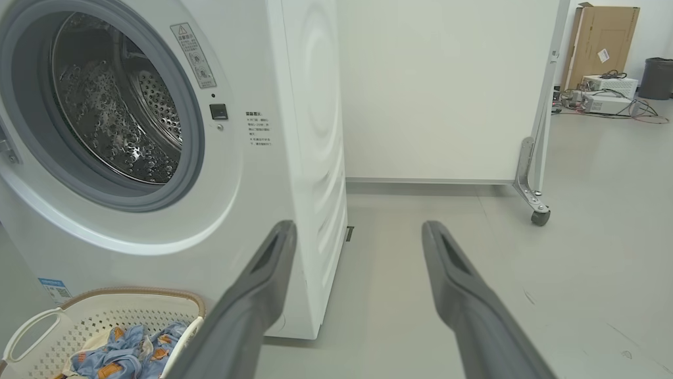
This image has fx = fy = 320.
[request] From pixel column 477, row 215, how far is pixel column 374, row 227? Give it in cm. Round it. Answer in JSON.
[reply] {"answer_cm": 33}
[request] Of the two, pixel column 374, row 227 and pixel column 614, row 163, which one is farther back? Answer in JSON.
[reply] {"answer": "pixel column 614, row 163"}
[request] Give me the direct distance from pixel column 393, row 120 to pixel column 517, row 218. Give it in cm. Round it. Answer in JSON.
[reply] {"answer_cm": 49}
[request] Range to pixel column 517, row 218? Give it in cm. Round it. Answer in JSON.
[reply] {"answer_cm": 99}
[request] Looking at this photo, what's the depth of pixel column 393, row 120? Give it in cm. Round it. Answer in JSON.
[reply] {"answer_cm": 103}
